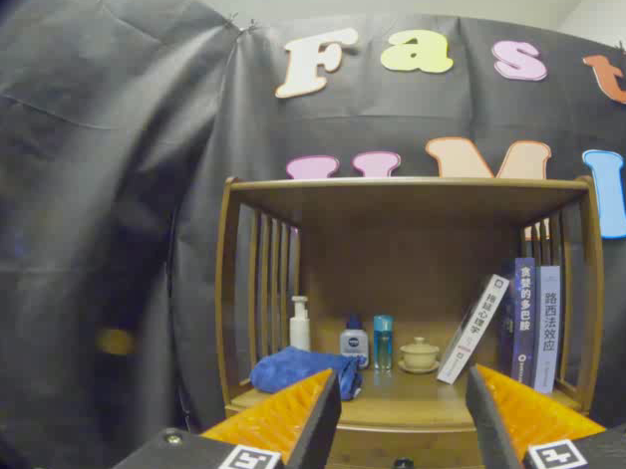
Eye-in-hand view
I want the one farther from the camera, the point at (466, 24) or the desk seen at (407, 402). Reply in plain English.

As for the point at (466, 24) and the desk seen at (407, 402), the farther away is the point at (466, 24).

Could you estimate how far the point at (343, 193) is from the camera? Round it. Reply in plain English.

Measured from the camera, the point at (343, 193) is 49 centimetres away.

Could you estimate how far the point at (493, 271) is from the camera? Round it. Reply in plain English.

The point at (493, 271) is at a depth of 66 centimetres.

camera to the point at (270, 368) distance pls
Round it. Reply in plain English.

Measured from the camera, the point at (270, 368) is 49 centimetres away.

